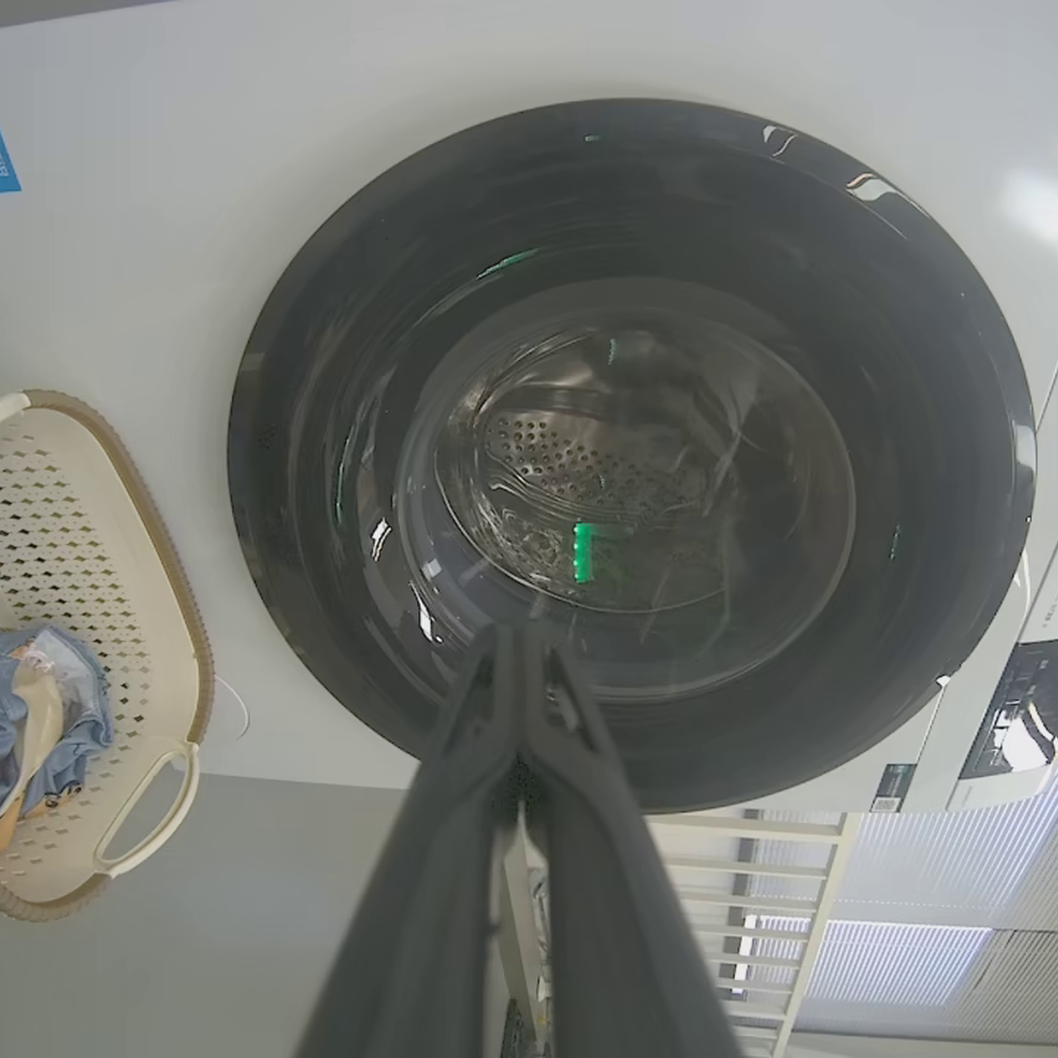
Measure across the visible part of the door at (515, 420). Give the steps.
True span: about 45.0 cm
Edges: (241, 359), (1026, 535)
Apparent span = sqrt((1026 - 241)^2 + (535 - 359)^2) = 804 px
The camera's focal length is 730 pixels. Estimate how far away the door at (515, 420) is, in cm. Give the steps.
Depth = focal length * true span / apparent span = 730 * 45.0 / 804 = 40.9 cm
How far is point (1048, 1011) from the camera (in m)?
2.205
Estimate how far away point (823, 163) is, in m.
0.322
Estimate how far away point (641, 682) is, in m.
0.533
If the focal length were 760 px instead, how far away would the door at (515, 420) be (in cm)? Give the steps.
Depth = focal length * true span / apparent span = 760 * 45.0 / 804 = 42.5 cm
